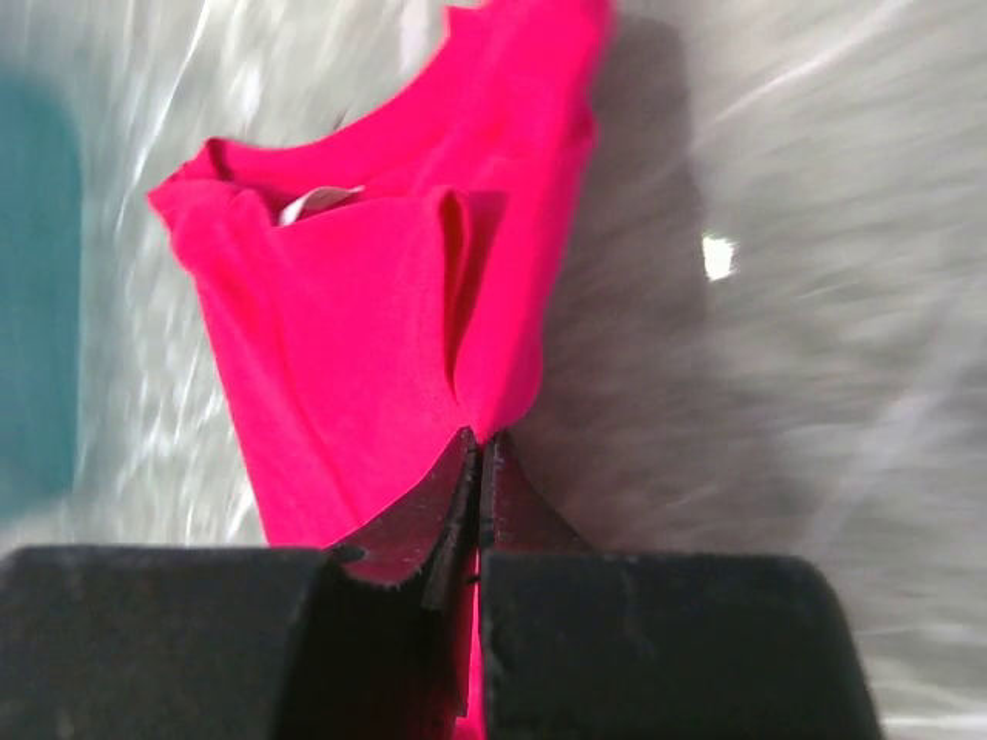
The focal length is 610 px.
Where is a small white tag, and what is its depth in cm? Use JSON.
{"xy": [320, 199], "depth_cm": 24.8}
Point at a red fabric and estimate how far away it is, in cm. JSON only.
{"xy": [375, 324], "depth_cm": 23.1}
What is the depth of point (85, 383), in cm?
41.6
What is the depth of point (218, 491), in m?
0.353
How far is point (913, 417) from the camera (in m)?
0.170
